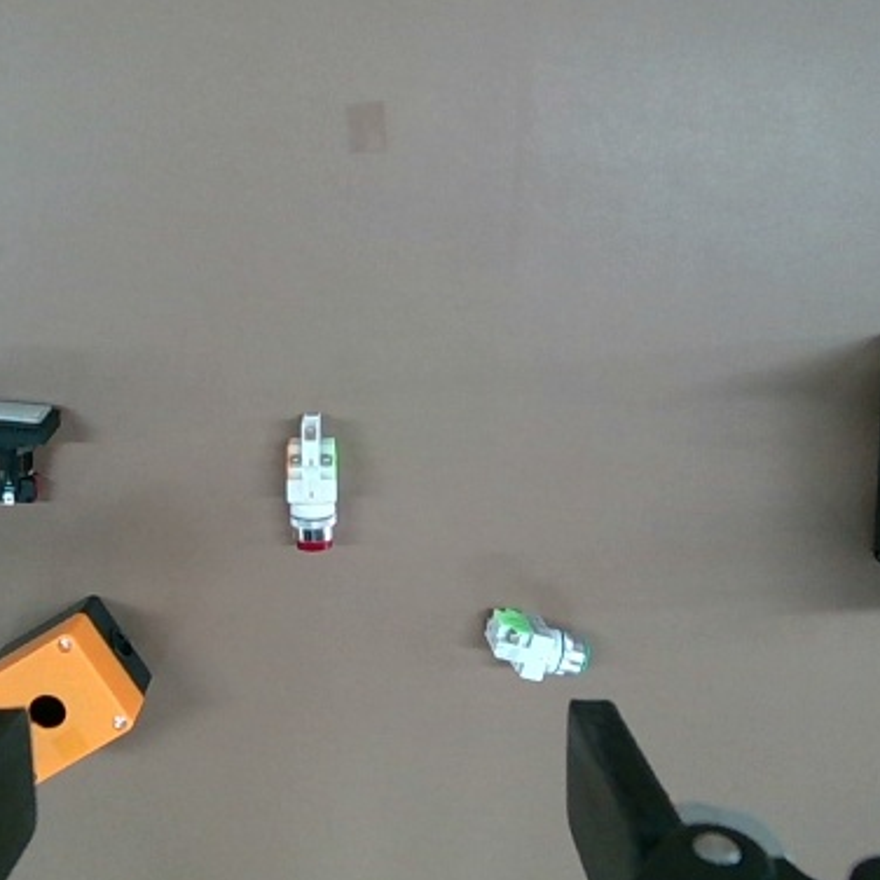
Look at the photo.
The distance from the camera to the orange box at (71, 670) comes out to 530 mm.
Relative to the jaws, the side-to-side position of the orange box is 161 mm left.
